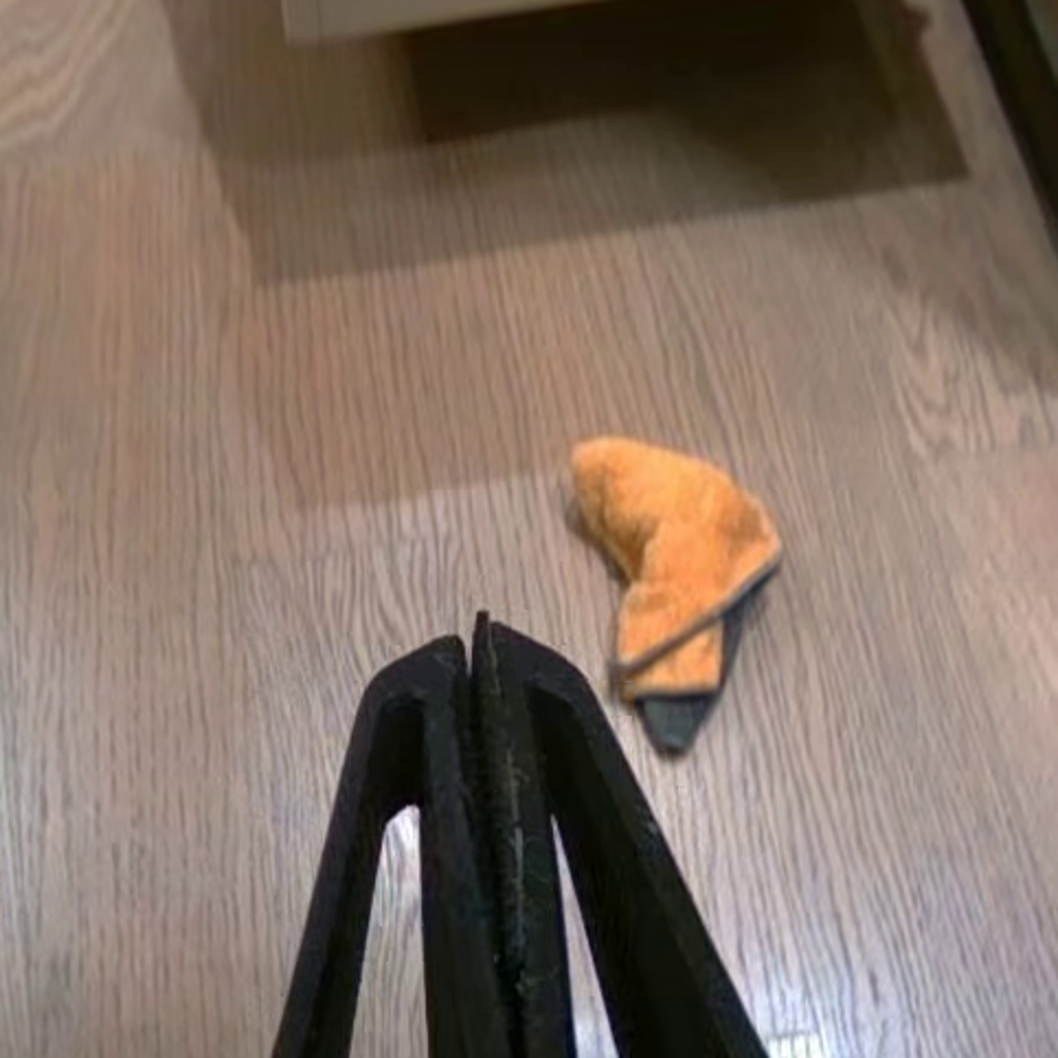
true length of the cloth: 13.2 centimetres
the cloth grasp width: 8.5 centimetres
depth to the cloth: 70.0 centimetres
